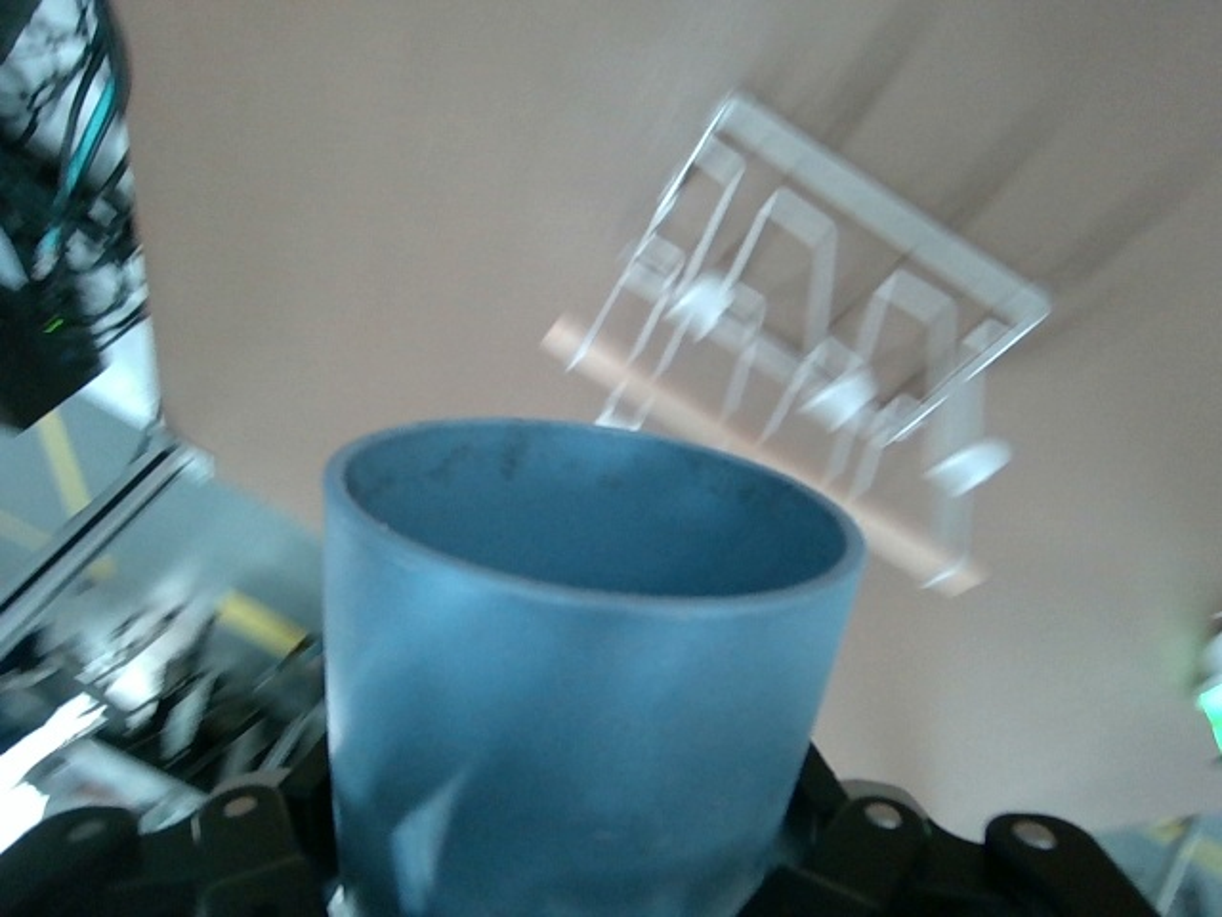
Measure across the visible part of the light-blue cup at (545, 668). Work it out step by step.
Physical size ≈ 7.6 cm
Endpoints: (327, 668), (829, 668)
Size in pixels = 829 − 327 = 502 px
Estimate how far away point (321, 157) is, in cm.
54.5
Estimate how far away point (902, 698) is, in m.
0.781
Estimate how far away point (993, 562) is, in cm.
60.7
